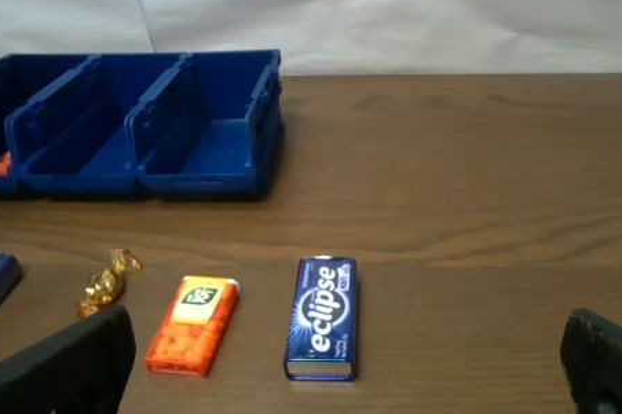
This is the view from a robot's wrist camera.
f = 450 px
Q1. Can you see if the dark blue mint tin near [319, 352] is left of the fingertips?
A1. yes

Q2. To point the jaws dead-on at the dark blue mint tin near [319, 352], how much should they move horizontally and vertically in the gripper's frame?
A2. 20 millimetres left, then 133 millimetres down

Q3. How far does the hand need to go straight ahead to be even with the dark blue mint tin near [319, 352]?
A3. 98 millimetres

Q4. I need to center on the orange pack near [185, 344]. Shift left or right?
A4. left

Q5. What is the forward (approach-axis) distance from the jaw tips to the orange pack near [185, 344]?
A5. 109 millimetres

